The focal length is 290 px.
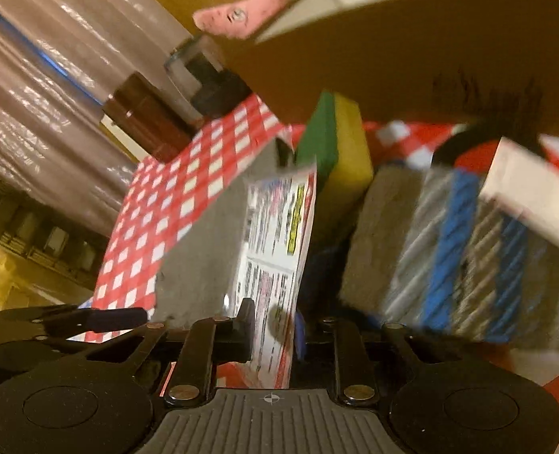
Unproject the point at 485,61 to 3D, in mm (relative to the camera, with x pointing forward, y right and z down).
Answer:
(135, 132, -106)

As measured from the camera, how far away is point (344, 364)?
0.067 m

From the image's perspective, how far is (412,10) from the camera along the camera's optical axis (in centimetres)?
13.6

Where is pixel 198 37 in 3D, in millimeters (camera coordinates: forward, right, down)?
(443, -142, -340)

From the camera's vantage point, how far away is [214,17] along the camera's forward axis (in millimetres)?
458

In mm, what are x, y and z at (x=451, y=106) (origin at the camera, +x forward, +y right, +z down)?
(190, 133, -93)

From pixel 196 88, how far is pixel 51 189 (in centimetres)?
181.2

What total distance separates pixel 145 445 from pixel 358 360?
0.053m

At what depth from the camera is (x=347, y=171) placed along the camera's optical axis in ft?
0.526

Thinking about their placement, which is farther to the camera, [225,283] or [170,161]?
[170,161]

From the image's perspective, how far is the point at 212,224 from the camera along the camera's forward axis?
27.5cm

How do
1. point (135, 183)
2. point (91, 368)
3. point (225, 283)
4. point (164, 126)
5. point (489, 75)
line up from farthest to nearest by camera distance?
1. point (135, 183)
2. point (164, 126)
3. point (225, 283)
4. point (489, 75)
5. point (91, 368)

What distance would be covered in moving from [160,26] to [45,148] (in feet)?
3.458

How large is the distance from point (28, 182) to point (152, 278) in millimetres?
2017

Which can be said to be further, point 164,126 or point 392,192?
point 164,126

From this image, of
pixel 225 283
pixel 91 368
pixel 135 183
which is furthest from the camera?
pixel 135 183

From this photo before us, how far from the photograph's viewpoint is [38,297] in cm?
141.4

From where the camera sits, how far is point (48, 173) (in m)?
1.525

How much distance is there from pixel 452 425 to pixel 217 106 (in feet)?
1.847

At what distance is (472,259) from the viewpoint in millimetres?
114

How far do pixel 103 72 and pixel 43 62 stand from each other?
393mm

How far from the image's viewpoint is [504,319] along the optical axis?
0.326 ft
